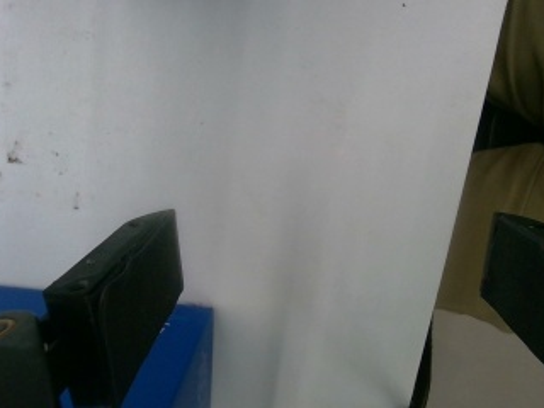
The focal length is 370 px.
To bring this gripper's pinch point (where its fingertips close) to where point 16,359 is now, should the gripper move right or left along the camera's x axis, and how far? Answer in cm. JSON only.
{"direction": "left", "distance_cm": 5.3}

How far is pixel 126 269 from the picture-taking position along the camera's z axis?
0.229ft

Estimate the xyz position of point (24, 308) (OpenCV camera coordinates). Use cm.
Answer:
(-13.7, 5.8, 21.2)

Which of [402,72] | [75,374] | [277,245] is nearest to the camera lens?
[75,374]

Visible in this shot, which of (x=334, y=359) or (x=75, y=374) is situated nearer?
(x=75, y=374)

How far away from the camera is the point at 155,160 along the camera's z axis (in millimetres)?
212

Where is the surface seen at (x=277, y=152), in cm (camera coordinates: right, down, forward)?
(0.4, -2.9, 20.7)

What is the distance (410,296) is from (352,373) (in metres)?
0.063

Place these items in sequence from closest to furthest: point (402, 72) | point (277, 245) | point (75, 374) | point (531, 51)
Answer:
point (75, 374) < point (402, 72) < point (277, 245) < point (531, 51)

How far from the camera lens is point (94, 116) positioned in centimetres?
20.9

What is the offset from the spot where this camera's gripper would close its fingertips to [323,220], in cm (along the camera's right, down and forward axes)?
(1.4, 0.2, 10.1)

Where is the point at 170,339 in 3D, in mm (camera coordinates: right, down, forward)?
(-53, 71, 197)

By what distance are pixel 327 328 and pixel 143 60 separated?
18.7cm

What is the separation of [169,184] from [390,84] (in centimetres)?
13.5

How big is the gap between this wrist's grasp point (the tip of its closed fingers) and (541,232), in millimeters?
56

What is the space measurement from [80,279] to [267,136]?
0.153m

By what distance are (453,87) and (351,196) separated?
0.266 feet

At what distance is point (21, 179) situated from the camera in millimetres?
218

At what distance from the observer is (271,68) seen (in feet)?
0.650

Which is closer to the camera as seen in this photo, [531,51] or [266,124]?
[266,124]

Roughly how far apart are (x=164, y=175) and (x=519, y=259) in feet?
0.592

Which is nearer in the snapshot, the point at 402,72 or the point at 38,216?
the point at 402,72

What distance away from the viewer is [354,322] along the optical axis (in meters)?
0.226

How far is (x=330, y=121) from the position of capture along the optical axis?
0.663 feet

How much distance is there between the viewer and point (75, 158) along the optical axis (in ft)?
0.703

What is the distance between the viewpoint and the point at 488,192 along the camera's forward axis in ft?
1.077

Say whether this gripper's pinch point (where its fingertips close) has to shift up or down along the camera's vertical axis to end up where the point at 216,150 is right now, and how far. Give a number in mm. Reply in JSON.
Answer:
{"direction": "up", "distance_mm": 38}
